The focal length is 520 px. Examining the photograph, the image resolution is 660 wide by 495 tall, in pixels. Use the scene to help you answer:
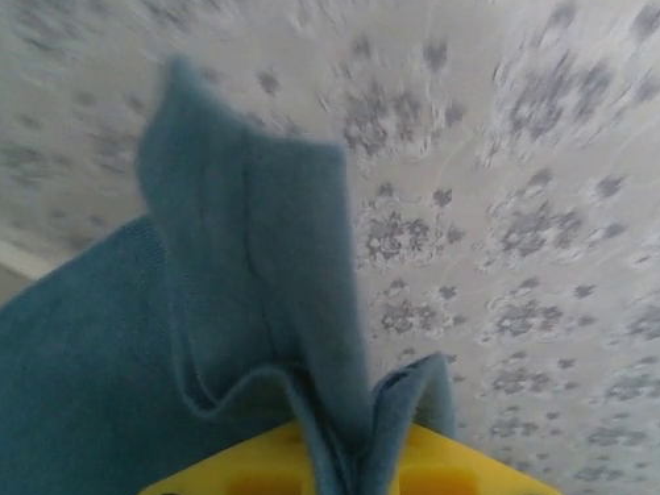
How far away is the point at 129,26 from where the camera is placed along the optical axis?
0.266 metres

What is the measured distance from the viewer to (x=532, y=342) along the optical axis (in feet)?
1.233

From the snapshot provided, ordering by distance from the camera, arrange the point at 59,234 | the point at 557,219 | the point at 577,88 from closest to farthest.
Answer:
the point at 577,88
the point at 557,219
the point at 59,234

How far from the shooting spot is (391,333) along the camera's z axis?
1.346 feet

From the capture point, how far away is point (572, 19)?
0.692 feet

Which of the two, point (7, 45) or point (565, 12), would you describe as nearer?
point (565, 12)

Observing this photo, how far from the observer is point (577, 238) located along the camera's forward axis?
295 millimetres

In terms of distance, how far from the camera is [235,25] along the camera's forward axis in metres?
0.251

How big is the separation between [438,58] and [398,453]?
0.206 metres

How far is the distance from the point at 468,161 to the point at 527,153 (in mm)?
30

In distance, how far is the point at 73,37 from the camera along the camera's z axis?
279 millimetres

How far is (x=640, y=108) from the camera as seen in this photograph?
231 mm

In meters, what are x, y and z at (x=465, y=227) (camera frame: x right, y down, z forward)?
(0.082, -0.012, 0.310)

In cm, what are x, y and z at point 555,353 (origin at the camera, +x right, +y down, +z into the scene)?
(16.7, 7.9, 37.8)

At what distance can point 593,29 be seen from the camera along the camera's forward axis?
212mm

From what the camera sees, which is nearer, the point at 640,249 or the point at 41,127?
the point at 640,249

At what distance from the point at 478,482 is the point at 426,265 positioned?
11.07 inches

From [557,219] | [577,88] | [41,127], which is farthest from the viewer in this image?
[41,127]

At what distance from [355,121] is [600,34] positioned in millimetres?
120

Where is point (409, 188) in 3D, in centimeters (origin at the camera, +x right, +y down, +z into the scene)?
(4.6, -3.4, 29.8)

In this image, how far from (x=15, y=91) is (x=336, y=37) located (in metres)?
0.210

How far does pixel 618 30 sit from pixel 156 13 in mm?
213

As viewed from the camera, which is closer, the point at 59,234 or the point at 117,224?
the point at 117,224
